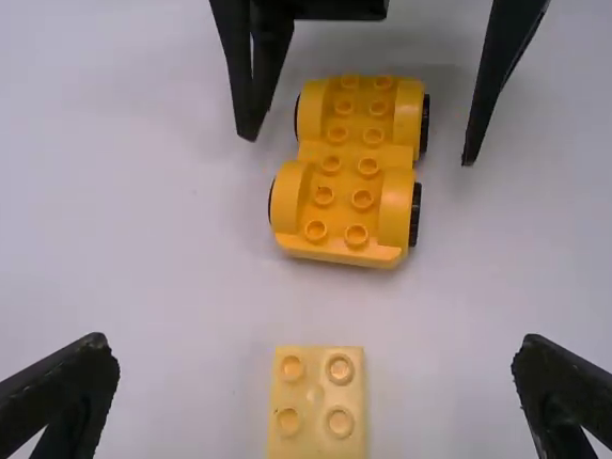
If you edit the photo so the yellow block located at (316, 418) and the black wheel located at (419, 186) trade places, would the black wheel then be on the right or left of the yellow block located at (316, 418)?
left
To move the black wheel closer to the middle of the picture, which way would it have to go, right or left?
left
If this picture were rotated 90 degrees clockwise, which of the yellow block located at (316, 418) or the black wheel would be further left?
the yellow block
